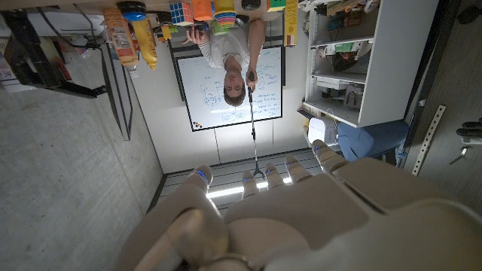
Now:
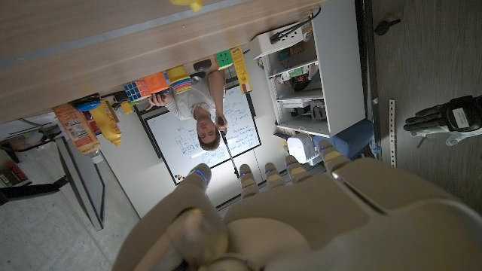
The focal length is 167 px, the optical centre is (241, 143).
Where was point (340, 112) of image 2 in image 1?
[378, 105]
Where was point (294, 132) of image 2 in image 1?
[319, 114]
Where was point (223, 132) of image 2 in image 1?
[250, 89]
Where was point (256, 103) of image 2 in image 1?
[289, 72]
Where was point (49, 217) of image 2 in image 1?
[84, 122]
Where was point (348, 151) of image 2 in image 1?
[370, 148]
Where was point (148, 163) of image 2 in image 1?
[172, 103]
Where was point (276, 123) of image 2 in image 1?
[303, 100]
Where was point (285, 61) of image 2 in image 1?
[334, 32]
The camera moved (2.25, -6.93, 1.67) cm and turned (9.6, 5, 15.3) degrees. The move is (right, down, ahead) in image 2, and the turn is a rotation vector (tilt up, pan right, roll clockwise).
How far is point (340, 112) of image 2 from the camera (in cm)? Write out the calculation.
Same point in image 1: (378, 105)
Lens distortion: small
Without the rotation = (378, 105) rotated by (-9.6, -5, -15.3) degrees = (341, 105)
Parallax in y = 105 − 112 = -7 px, too small to triangulate
Depth ≈ 155.4 cm
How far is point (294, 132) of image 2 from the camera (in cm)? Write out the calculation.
Same point in image 1: (319, 114)
Lens distortion: small
Without the rotation = (319, 114) rotated by (-9.6, -5, -15.3) degrees = (294, 126)
Parallax in y = 126 − 132 = -6 px, too small to triangulate
Depth ≈ 216.0 cm
